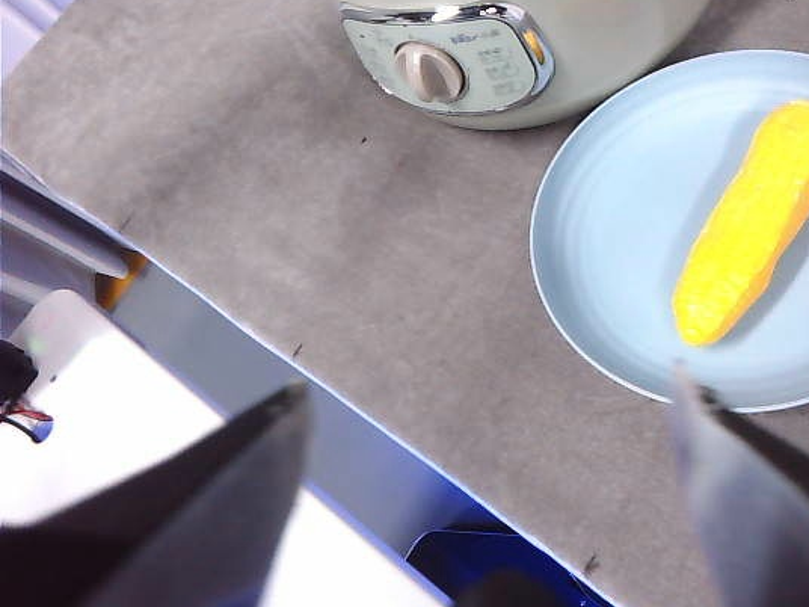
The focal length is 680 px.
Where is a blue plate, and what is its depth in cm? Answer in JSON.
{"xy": [631, 186], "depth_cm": 38.4}
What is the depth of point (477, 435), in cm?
35.5
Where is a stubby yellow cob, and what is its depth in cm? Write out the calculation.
Location: (800, 144)
Opposite edges: (719, 201), (788, 242)
Apparent span = √((788 − 719)² + (242 − 201)²) = 80 px
Real span ≈ 3.6 cm
Depth = focal length × real span / apparent span = 680 × 3.6 / 80 = 30.6 cm
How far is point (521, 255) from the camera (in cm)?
39.5
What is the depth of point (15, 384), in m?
0.47
